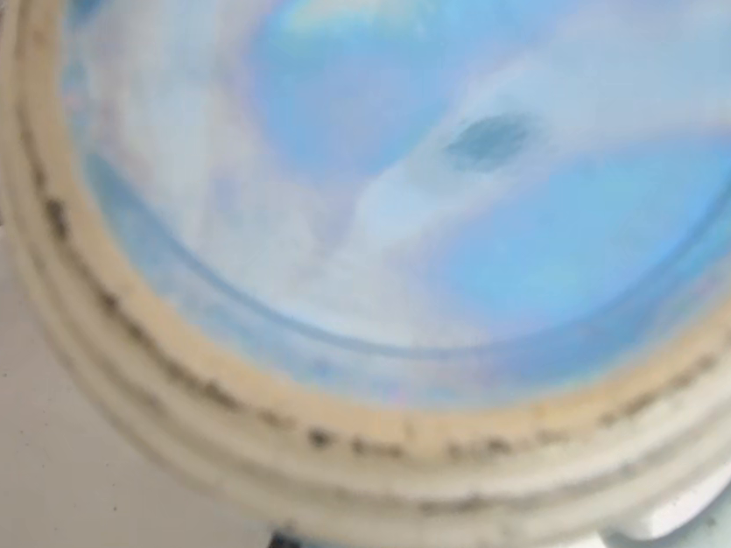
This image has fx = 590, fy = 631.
<question>How far apart are the spot at pixel (282, 515) and the spot at pixel (447, 536) in real space, point to point?</question>
<answer>It's about 0.5 inches.</answer>
<question>How far does the spot at pixel (9, 439) lie from the point of view of this shot?</question>
<answer>Looks like 6.0 inches.</answer>
<question>From where this photo was taken, how far away is the spot at pixel (282, 515)?</question>
<answer>2.0 inches.</answer>
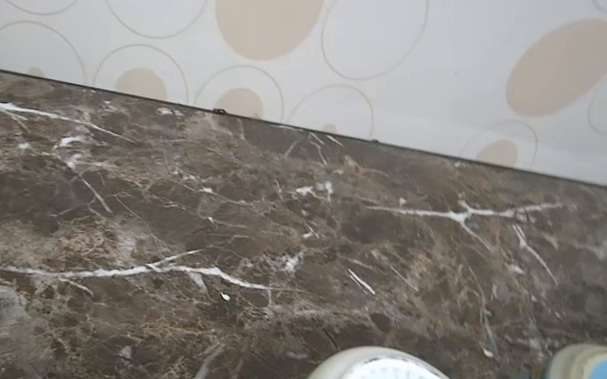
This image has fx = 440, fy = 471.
<question>How far apart are the spot at pixel (35, 33) and the spot at pixel (194, 274) in real space, point to point?</question>
<answer>It's about 11.7 inches.</answer>
<question>How far does the spot at pixel (584, 172) lie from the point of view of this shot?</question>
<answer>Looks like 27.4 inches.</answer>
<question>From where this photo was taken, how far away is the spot at pixel (35, 33)?</question>
<answer>16.2 inches.</answer>
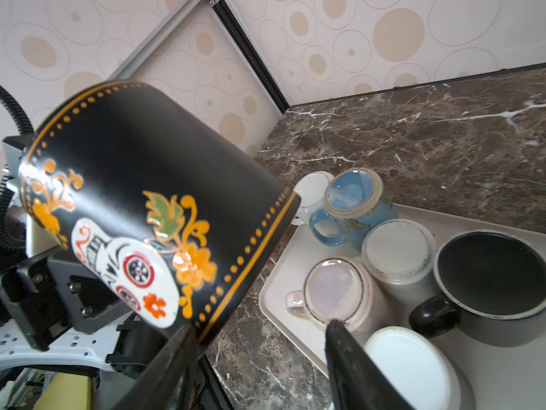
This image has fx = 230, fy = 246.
<question>How far apart are the spot at pixel (262, 71) and the spot at pixel (87, 176) in real space, point to point?</question>
<answer>It's about 32.7 inches.</answer>
<question>How far does the spot at pixel (66, 328) lie from the point of view of this shot?</question>
<answer>Looks like 7.1 inches.</answer>
<question>From where this photo was taken, how far away is the spot at pixel (12, 286)?</question>
<answer>6.0 inches.</answer>
